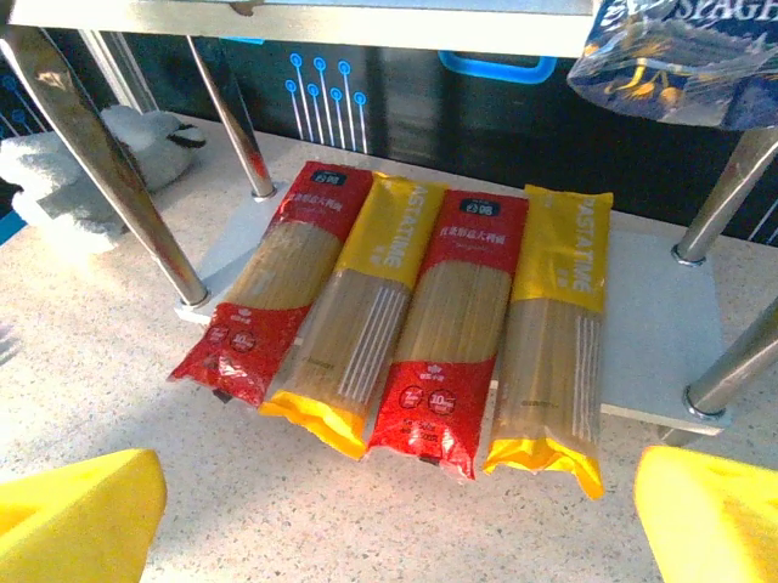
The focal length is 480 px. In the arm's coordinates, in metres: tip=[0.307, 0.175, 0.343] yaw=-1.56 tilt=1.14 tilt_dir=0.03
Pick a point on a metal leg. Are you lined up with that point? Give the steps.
Metal leg: at (44, 72)
Where the gripper would land if lowered vertically: below the picture
Error right in the picture ~ -0.210 m
Error up in the picture ~ 0.251 m
Picture right, in the arm's axes = (cos(yaw), sin(yaw)) = (cos(-1.56), sin(-1.56)) = (0.011, -1.000)
Picture up, in the arm's axes = (-sin(yaw), cos(yaw)) = (1.000, 0.011)
Move = error right * picture right + error up * picture up = -0.210 * (0.011, -1.000) + 0.251 * (1.000, 0.011) = (0.249, 0.213) m
New position = tip + move = (0.307, 0.175) + (0.249, 0.213) = (0.556, 0.388) m
Length of the move = sqrt(0.249**2 + 0.213**2) = 0.328 m
Lined up (within 0.02 m)? 0.328 >= 0.02, so no
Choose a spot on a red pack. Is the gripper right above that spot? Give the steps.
Red pack: at (236, 358)
Where the gripper would land if lowered vertically: below the picture
Error right in the picture ~ -0.144 m
Error up in the picture ~ 0.176 m
Picture right, in the arm's axes = (cos(yaw), sin(yaw)) = (cos(-1.56), sin(-1.56)) = (0.011, -1.000)
Picture up, in the arm's axes = (-sin(yaw), cos(yaw)) = (1.000, 0.011)
Move = error right * picture right + error up * picture up = -0.144 * (0.011, -1.000) + 0.176 * (1.000, 0.011) = (0.174, 0.146) m
New position = tip + move = (0.307, 0.175) + (0.174, 0.146) = (0.481, 0.321) m
Length of the move = sqrt(0.174**2 + 0.146**2) = 0.227 m
Lined up (within 0.02 m)? 0.227 >= 0.02, so no
